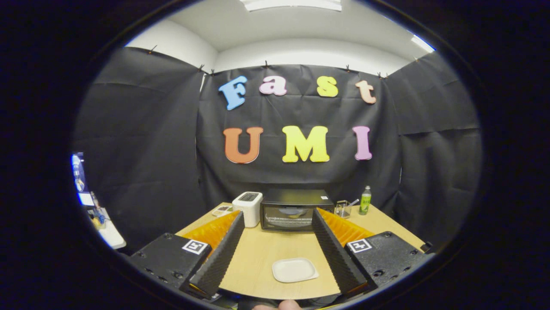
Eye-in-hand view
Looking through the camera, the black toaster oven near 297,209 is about 22.3 inches away.
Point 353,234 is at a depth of 3.3 inches.
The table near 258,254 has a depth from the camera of 16.7 inches.
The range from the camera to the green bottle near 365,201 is 26.5 inches.
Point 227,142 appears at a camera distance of 41.3 inches.
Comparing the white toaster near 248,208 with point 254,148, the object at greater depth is point 254,148.
